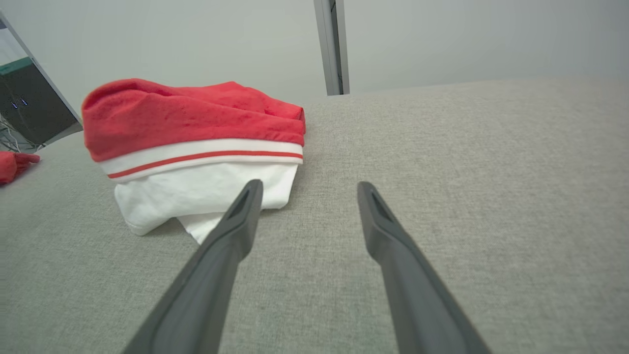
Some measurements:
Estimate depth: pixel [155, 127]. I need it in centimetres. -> The camera is 16.2 centimetres from pixel [155, 127].
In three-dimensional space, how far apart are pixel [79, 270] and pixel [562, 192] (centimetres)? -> approx 37.1 centimetres
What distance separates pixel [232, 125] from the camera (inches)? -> 7.1 inches or so.
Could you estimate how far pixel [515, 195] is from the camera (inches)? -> Pixel [515, 195] sits about 6.6 inches away.
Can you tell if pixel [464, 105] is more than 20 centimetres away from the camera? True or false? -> true
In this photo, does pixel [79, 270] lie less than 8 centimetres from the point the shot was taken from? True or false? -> false
